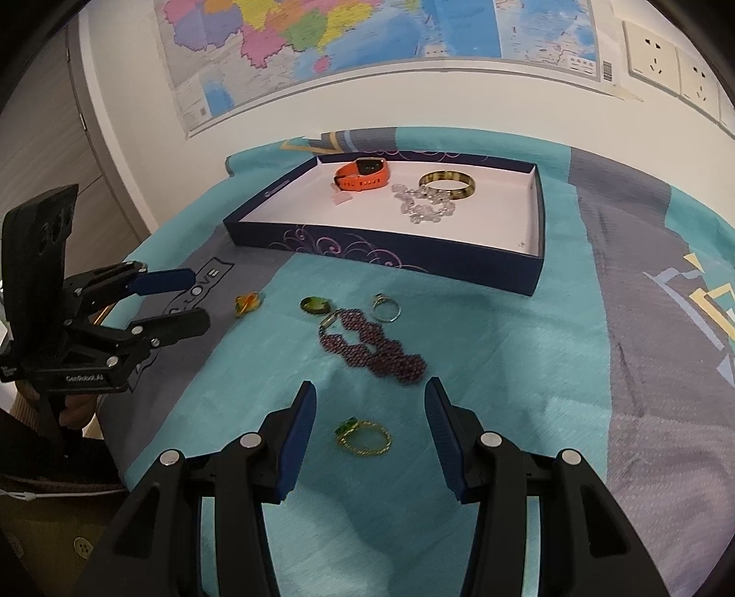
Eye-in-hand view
As far as I can tell, the surface at [299, 539] is 9.6 cm from the camera.
Measured point to point, the surface at [244, 334] and the surface at [489, 174] are 29.9 cm apart.
The distance from the surface at [327, 402] to the surface at [408, 552] is 8.7 cm.
